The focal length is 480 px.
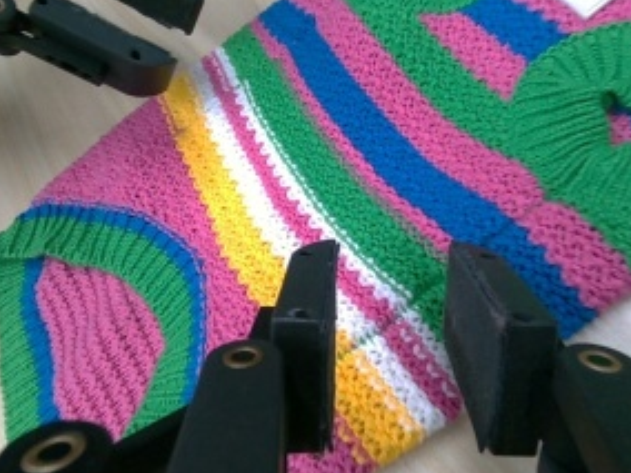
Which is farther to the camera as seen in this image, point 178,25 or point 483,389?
point 178,25

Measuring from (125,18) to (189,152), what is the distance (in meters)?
0.107

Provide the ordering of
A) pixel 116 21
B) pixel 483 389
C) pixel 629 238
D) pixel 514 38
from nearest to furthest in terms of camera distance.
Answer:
pixel 483 389
pixel 629 238
pixel 514 38
pixel 116 21

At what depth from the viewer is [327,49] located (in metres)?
0.169

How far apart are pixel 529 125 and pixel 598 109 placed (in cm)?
1.8

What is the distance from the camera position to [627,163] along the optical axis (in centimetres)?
12.0

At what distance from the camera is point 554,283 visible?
0.114 m

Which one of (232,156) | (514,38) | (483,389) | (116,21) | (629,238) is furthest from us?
(116,21)

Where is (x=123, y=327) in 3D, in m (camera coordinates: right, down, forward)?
(-0.064, 0.031, 0.165)

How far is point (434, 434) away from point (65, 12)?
0.161 meters

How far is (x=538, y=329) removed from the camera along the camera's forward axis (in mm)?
68

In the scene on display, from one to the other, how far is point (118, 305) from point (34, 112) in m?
0.129

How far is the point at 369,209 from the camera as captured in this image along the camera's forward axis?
0.141 m

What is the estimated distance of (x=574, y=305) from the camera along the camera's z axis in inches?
4.41

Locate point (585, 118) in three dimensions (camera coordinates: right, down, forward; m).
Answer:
(0.073, -0.032, 0.126)

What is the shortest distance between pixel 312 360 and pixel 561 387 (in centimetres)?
3.5

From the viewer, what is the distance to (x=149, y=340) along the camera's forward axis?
16.2cm

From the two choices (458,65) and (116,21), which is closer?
(458,65)

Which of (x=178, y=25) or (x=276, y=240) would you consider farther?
(x=178, y=25)

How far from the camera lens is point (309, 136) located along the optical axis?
16.1 centimetres

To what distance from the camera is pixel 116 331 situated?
0.538 ft

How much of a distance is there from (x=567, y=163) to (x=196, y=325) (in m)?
0.116

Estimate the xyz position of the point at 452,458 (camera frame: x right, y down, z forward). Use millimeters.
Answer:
(34, 54, 115)
